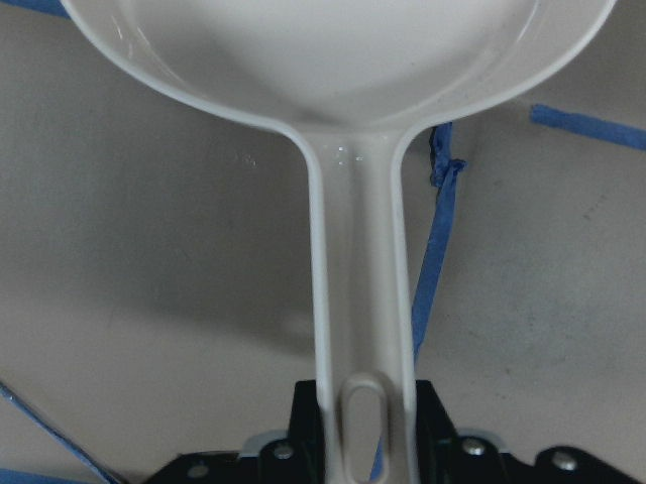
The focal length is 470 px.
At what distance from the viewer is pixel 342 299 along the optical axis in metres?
0.156

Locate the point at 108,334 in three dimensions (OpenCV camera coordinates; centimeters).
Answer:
(-10.9, 4.6, 23.5)

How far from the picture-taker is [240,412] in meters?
0.244

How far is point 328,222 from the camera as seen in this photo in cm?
16.0

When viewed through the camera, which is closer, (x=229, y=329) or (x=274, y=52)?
(x=274, y=52)

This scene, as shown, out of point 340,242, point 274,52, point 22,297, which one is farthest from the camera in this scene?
point 22,297

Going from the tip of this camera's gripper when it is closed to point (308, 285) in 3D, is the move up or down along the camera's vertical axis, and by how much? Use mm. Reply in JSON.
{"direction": "up", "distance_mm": 36}

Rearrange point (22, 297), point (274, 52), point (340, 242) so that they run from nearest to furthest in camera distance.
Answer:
point (340, 242), point (274, 52), point (22, 297)

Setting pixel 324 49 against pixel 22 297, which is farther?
pixel 22 297

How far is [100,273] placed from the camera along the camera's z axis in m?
0.232

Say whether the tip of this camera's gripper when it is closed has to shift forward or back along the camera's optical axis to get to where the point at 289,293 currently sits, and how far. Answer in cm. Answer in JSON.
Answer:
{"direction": "forward", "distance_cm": 7.7}

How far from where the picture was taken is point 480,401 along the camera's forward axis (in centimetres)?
24.9

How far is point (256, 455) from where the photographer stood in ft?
0.375

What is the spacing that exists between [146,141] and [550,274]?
0.699 feet

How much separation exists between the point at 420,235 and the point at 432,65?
81 mm

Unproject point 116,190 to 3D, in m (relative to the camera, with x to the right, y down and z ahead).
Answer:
(-0.101, -0.026, 0.227)

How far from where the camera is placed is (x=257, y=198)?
9.07 inches

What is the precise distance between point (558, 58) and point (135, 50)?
0.158 m

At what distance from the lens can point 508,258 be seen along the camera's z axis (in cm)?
24.0

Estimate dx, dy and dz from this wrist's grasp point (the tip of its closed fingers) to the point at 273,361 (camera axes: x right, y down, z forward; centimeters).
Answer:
(-4.0, 0.3, 8.1)

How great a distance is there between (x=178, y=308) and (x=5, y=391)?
98 millimetres

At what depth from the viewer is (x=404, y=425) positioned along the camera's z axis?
0.469ft

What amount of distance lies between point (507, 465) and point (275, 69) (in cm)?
17.7

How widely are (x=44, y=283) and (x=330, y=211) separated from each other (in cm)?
16.0

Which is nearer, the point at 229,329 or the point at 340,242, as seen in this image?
the point at 340,242

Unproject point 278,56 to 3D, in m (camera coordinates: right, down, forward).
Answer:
(-0.021, -0.084, 0.210)

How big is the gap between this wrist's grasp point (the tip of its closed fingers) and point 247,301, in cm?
9.6
